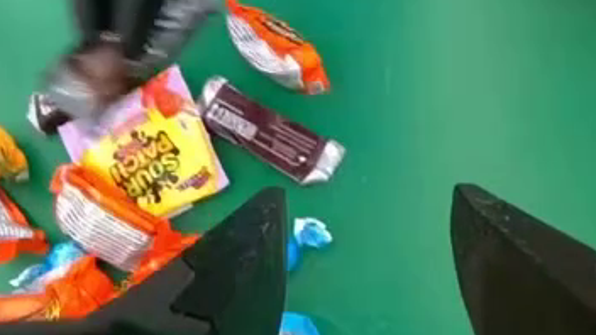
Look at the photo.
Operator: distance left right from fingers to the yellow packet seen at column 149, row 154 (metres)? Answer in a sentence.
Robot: Seen from the wrist camera, the yellow packet seen at column 149, row 154 is offset from the fingertips by 0.099 m to the left.
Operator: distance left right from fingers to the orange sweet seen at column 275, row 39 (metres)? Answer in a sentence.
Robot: Seen from the wrist camera, the orange sweet seen at column 275, row 39 is offset from the fingertips by 0.033 m to the left.
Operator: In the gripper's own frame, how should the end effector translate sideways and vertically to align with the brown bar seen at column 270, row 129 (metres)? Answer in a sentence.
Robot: The alignment correction needed for the brown bar seen at column 270, row 129 in the gripper's frame is 0.034 m to the left and 0.050 m down.
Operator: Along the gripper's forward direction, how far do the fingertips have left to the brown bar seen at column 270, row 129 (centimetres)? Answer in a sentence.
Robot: Ignoring sideways offset, the brown bar seen at column 270, row 129 is ahead of the fingertips along the gripper's axis by 18.3 cm.
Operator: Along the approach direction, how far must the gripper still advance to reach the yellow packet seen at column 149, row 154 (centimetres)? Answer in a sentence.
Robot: Projected onto the approach axis, the distance from the fingertips to the yellow packet seen at column 149, row 154 comes to 17.8 cm.
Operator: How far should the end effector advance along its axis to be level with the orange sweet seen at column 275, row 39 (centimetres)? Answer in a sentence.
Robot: The gripper's remaining advance to be level with the orange sweet seen at column 275, row 39 is 20.9 cm.
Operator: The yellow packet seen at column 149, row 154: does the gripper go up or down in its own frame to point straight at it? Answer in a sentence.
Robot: In the gripper's frame, pointing straight at the yellow packet seen at column 149, row 154 requires the gripper to move down.
